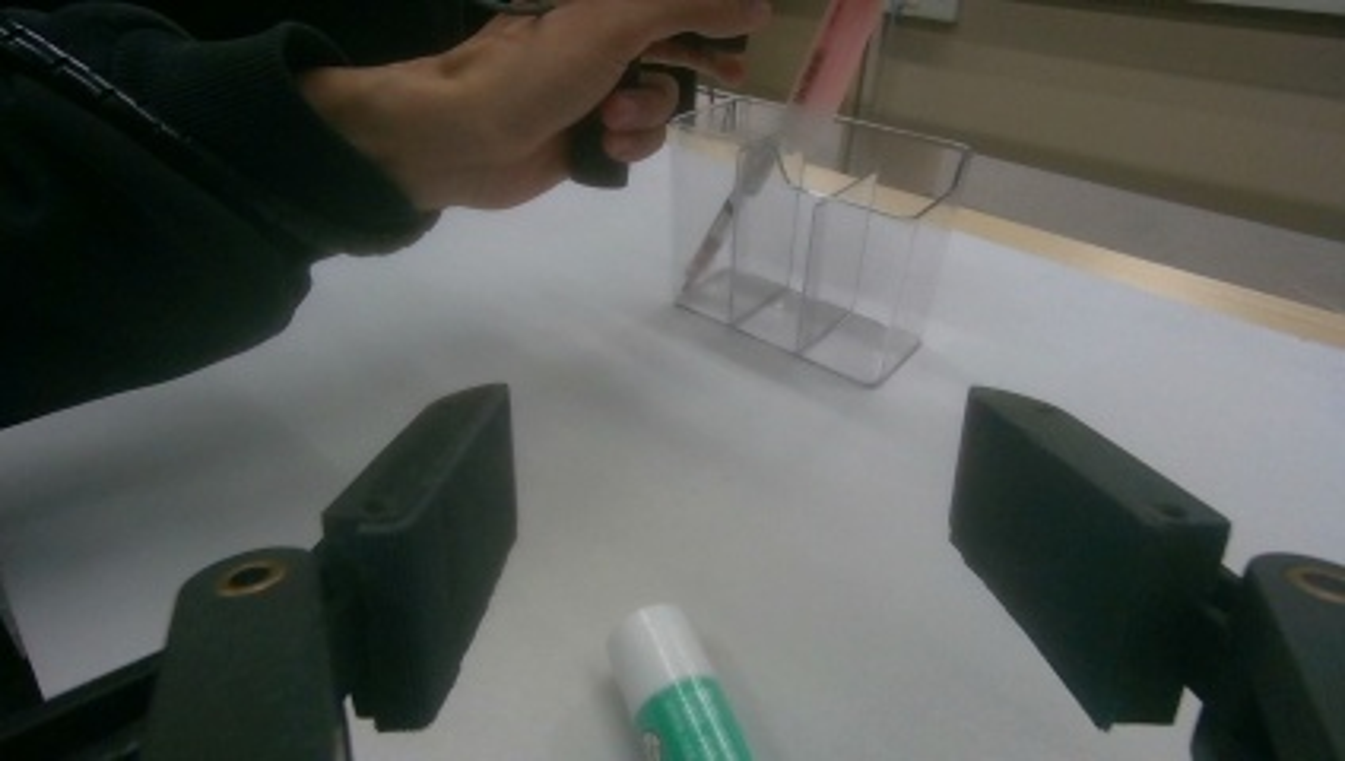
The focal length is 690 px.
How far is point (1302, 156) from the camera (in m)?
1.283
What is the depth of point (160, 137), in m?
0.209
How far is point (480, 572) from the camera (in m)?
0.083
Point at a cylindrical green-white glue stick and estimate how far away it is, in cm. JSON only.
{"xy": [674, 695], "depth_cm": 17.8}
